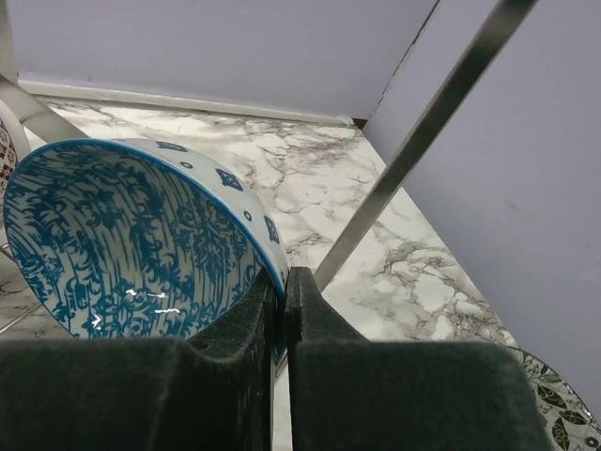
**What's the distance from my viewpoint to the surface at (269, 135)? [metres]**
Somewhere near 0.450m.

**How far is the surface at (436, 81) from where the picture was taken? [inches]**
It's 19.4in away.

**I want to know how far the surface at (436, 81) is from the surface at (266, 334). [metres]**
They're about 0.499m apart.

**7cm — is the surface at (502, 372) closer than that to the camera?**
yep

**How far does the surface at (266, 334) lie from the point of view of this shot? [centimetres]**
Maybe 8.5cm.

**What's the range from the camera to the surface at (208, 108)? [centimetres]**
Looks like 45.2cm.

